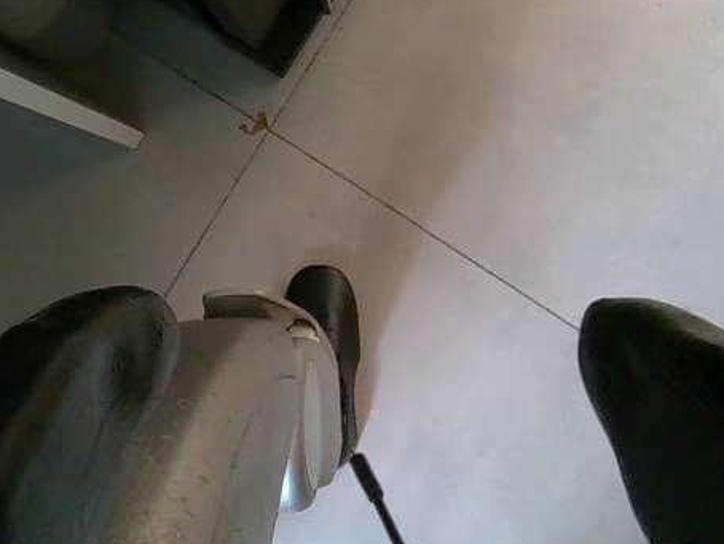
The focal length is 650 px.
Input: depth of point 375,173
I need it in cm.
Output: Roughly 61.5 cm from the viewpoint.
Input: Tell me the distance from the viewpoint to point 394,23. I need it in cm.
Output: Its depth is about 60.7 cm.
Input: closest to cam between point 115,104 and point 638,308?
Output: I'd say point 638,308.
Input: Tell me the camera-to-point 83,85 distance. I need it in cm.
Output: Depth: 63.1 cm.
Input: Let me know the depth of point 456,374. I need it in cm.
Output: That's 62.4 cm.
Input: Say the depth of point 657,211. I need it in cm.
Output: Approximately 60.6 cm.
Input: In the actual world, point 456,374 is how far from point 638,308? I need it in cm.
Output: They're about 54.2 cm apart.
